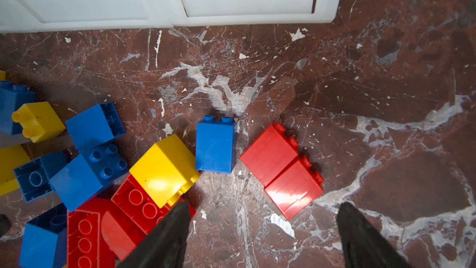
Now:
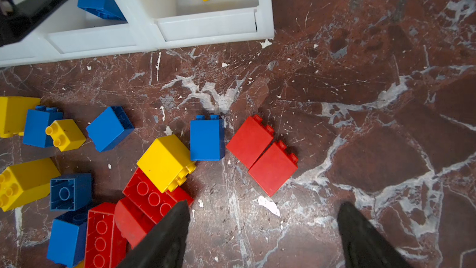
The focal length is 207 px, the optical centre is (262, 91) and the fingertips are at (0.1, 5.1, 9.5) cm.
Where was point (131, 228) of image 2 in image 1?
[120, 241]
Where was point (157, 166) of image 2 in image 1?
[155, 175]
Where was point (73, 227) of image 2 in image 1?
[50, 235]
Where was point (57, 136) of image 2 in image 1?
[28, 125]
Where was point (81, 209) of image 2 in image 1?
[59, 207]
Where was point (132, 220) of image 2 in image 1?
[122, 232]
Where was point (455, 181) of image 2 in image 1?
out of view
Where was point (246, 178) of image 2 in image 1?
[259, 193]
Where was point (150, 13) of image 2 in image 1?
out of view
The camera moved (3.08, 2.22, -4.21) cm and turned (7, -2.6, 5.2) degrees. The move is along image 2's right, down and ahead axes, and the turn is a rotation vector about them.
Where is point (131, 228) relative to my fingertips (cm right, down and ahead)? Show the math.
In image 1: (120, 241)
Lens distortion: small
Corrected for the turn = (120, 241) rotated by (-7, 2.6, -5.2) degrees = (135, 291)
Shift in y = 291 − 228 = 63 px
Pixels from centre = 291 − 91 = 200 px
Depth = (focal length × move down − pixels from centre × move ahead) ÷ shift = (207 × 2.22 − 200 × (-4.21)) ÷ 63 = (459.54 − (-842)) ÷ 63 = 1301.54 ÷ 63 = 20.7 cm
Right of the camera ≈ -13.1 cm
Down from the camera ≈ 12.8 cm
Offset = (right, down, depth) − fingertips = (-13.1, 12.8, 20.7) − (0.1, 5.1, 9.5) = (-13.2, 7.7, 11.2) cm
Between the fingers? no
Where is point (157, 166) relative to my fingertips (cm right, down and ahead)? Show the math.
In image 1: (155, 175)
Lens distortion: small
Corrected for the turn = (155, 175) rotated by (-7, 2.6, -5.2) degrees = (170, 213)
Shift in y = 213 − 166 = 47 px
Pixels from centre = 213 − 91 = 122 px
Depth = (focal length × move down − pixels from centre × move ahead) ÷ shift = (207 × 2.22 − 122 × (-4.21)) ÷ 47 = (459.54 − (-513.62)) ÷ 47 = 973.16 ÷ 47 = 20.7 cm
Right of the camera ≈ -10.5 cm
Down from the camera ≈ 7.0 cm
Offset = (right, down, depth) − fingertips = (-10.5, 7.0, 20.7) − (0.1, 5.1, 9.5) = (-10.6, 1.9, 11.2) cm
Between the fingers? no
